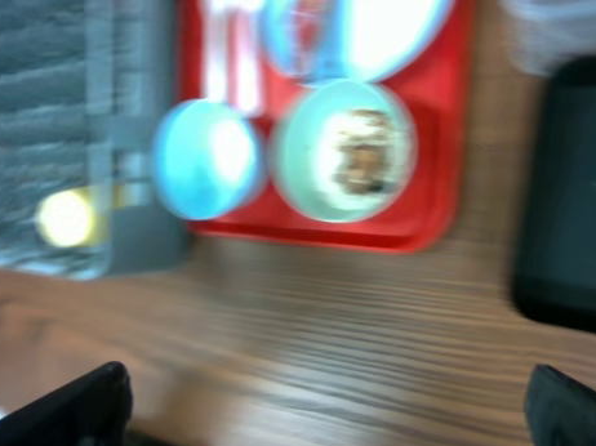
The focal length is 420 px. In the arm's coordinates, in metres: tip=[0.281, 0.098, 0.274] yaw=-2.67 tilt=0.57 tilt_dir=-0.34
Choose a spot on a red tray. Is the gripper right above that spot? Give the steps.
Red tray: at (430, 84)
Going straight down, the gripper lands at: (466, 265)
Error right in the picture ≈ -0.031 m
Error up in the picture ≈ 0.156 m
Picture right, in the arm's axes = (cos(yaw), sin(yaw)) = (cos(-2.67), sin(-2.67)) = (-0.891, -0.454)
Picture up, in the arm's axes = (-sin(yaw), cos(yaw)) = (0.454, -0.891)
Move = error right × picture right + error up × picture up = -0.031 × (-0.891, -0.454) + 0.156 × (0.454, -0.891) = (0.098, -0.125) m
Goal = tip + move = (0.281, 0.098) + (0.098, -0.125) = (0.379, -0.027) m
Distance to move = √(0.098² + (-0.125)²) = 0.159 m
Lined up (within 0.02 m)? 0.159 ≥ 0.02, so no
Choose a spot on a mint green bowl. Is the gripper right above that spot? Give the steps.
Mint green bowl: at (303, 168)
Going straight down, the gripper lands at: (466, 265)
Error right in the picture ≈ -0.144 m
Error up in the picture ≈ 0.087 m
Picture right, in the arm's axes = (cos(yaw), sin(yaw)) = (cos(-2.67), sin(-2.67)) = (-0.891, -0.454)
Picture up, in the arm's axes = (-sin(yaw), cos(yaw)) = (0.454, -0.891)
Move = error right × picture right + error up × picture up = -0.144 × (-0.891, -0.454) + 0.087 × (0.454, -0.891) = (0.168, -0.012) m
Goal = tip + move = (0.281, 0.098) + (0.168, -0.012) = (0.449, 0.086) m
Distance to move = √(0.168² + (-0.012)²) = 0.168 m
Lined up (within 0.02 m)? 0.168 ≥ 0.02, so no
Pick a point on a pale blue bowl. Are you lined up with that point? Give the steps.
Pale blue bowl: at (209, 166)
Going straight down, the gripper lands at: (466, 265)
Error right in the picture ≈ -0.273 m
Error up in the picture ≈ 0.098 m
Picture right, in the arm's axes = (cos(yaw), sin(yaw)) = (cos(-2.67), sin(-2.67)) = (-0.891, -0.454)
Picture up, in the arm's axes = (-sin(yaw), cos(yaw)) = (0.454, -0.891)
Move = error right × picture right + error up × picture up = -0.273 × (-0.891, -0.454) + 0.098 × (0.454, -0.891) = (0.288, 0.037) m
Goal = tip + move = (0.281, 0.098) + (0.288, 0.037) = (0.569, 0.135) m
Distance to move = √(0.288² + 0.037²) = 0.290 m
Lined up (within 0.02 m)? 0.290 ≥ 0.02, so no
